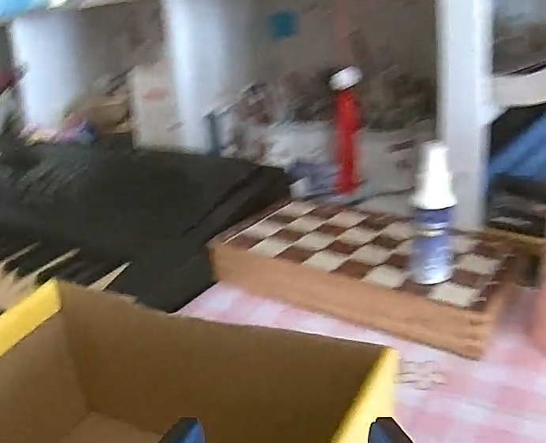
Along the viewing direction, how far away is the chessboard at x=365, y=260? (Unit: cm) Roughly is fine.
53 centimeters
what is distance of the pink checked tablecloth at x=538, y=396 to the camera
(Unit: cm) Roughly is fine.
40 centimeters
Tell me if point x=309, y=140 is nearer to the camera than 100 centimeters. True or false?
true
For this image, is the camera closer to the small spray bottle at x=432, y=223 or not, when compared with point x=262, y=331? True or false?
false
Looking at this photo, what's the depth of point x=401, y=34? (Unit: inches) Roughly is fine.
32 inches
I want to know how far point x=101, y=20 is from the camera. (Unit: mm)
1112 millimeters
